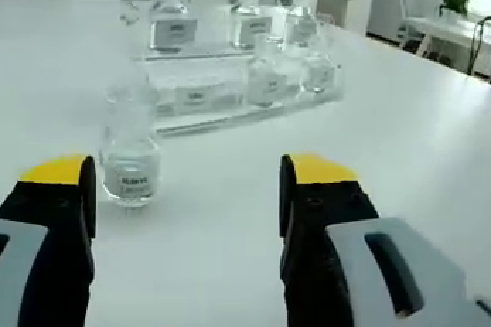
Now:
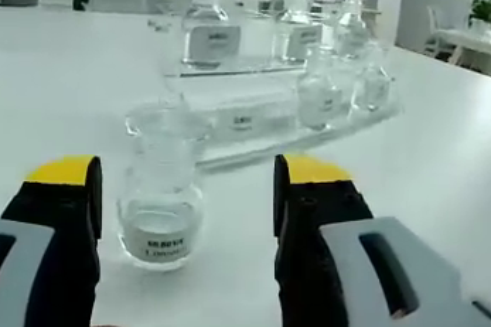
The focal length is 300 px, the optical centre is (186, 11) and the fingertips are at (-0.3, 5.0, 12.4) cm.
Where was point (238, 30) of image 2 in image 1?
[195, 22]
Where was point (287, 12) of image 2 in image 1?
[241, 5]
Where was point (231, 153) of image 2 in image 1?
[186, 123]
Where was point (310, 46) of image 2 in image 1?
[259, 35]
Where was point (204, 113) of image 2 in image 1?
[164, 90]
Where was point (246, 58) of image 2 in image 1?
[203, 45]
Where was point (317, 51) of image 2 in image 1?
[265, 40]
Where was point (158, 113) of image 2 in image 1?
[127, 89]
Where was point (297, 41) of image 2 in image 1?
[248, 31]
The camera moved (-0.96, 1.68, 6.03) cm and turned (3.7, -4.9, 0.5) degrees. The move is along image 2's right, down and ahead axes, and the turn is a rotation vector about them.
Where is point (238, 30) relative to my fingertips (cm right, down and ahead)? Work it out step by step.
Match in image 1: (195, 22)
Lens distortion: small
With the camera's turn undone = (195, 22) rotated by (-3.7, 4.9, -0.5) degrees = (221, 41)
Shift in x = 221 - 238 = -17 px
Pixels from centre = 221 - 186 = 35 px
Depth = (focal length * move right - pixels from centre * move ahead) / shift = (300 * (-0.96) - 35 * 6.03) / (-17) = (-288 - 211.05) / (-17) = -499.05 / (-17) = 29.4 cm
Right of the camera = (x - centre x) * depth / focal length = (238 - 186) * 29.4 / 300 = 5.1 cm
Down from the camera = (y - centre y) * depth / focal length = (30 - 11) * 29.4 / 300 = 1.9 cm
From the fingertips = (right, down, depth) - fingertips = (5.1, 1.9, 29.4) - (-0.3, 5.0, 12.4) = (5.4, -3.1, 17.0) cm
Is that point where the fingertips would close? no
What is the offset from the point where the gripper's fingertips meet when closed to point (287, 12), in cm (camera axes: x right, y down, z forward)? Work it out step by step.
Match in image 1: (241, 5)
Lens distortion: too large to triangulate
Depth by eye ~ 33.5 cm
Right of the camera ~ 11.8 cm
Down from the camera ~ 0.0 cm
From the fingertips = (right, down, depth) - fingertips = (11.8, 0.0, 33.5) - (-0.3, 5.0, 12.4) = (12.1, -5.0, 21.1) cm
Is that point where the fingertips would close? no
